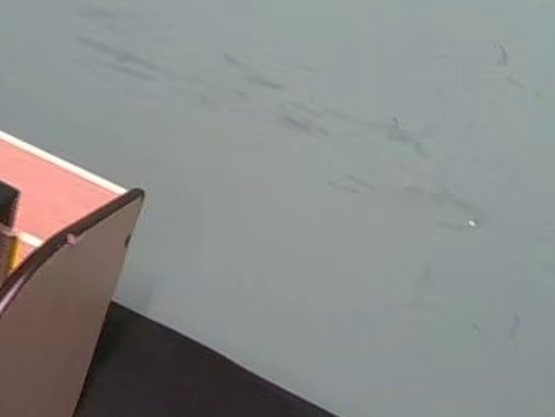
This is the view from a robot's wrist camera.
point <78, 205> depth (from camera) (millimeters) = 273
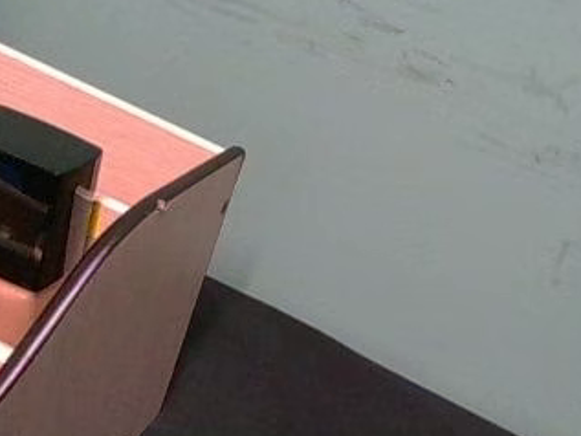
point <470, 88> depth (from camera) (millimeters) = 378
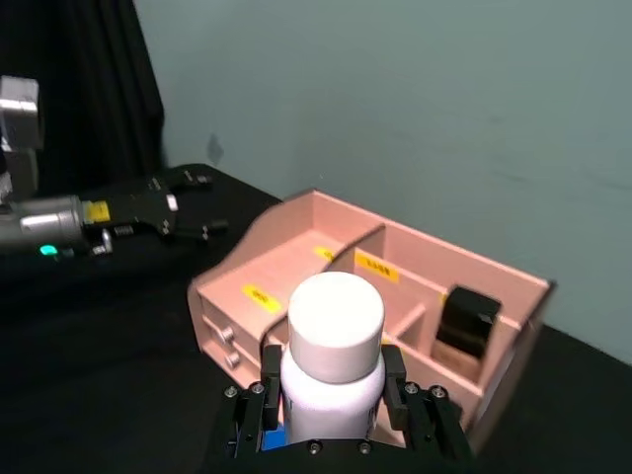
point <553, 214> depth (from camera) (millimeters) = 430
